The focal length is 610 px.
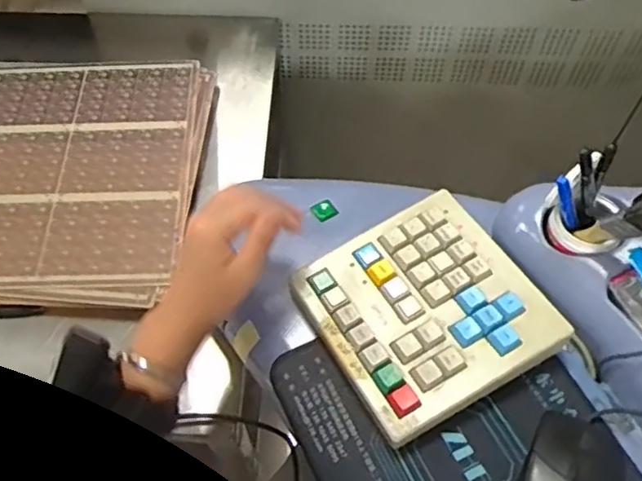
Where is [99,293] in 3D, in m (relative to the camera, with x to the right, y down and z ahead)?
(-0.229, 0.055, 0.613)

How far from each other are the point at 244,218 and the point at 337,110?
24.89 inches

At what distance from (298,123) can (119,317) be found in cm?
55.3

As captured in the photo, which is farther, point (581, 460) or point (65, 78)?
point (65, 78)

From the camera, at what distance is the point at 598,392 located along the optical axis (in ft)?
1.547

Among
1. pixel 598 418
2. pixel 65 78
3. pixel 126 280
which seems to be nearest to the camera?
pixel 598 418

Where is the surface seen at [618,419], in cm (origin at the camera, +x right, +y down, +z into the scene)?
(21.9, 13.2, 46.1)

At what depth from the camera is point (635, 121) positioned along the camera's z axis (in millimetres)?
1050

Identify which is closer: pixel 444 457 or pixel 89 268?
pixel 444 457

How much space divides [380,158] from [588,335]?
0.678 meters

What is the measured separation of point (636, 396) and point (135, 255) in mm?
474

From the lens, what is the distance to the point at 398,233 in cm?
50.8

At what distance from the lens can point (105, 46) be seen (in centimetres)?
92.0

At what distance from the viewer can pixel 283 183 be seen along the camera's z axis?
582 millimetres

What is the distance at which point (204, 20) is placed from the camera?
93.4 centimetres

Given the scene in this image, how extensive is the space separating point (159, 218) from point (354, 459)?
0.348 metres

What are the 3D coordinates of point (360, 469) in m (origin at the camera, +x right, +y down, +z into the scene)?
(0.029, 0.165, 0.439)

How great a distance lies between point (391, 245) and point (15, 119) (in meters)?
0.529

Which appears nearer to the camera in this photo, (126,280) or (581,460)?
(581,460)

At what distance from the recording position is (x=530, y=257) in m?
0.524

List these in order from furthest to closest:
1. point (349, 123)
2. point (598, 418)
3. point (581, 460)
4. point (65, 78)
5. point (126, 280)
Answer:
point (349, 123), point (65, 78), point (126, 280), point (598, 418), point (581, 460)

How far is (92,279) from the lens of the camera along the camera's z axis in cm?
61.8

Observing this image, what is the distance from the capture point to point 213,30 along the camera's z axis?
943 millimetres
